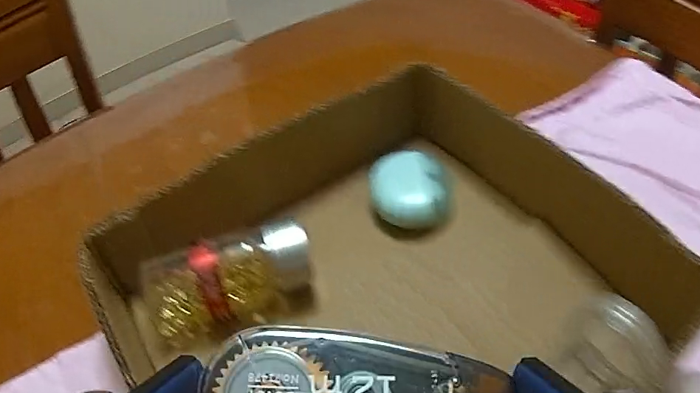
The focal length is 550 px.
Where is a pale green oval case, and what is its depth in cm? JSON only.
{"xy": [409, 197], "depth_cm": 33.2}
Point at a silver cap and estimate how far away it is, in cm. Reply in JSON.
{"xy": [286, 254], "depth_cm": 28.8}
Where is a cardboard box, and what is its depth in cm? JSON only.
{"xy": [625, 219], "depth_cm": 27.0}
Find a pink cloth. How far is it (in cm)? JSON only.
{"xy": [699, 152], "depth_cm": 38.8}
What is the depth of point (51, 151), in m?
0.45
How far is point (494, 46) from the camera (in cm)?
51.2
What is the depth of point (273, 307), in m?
0.31
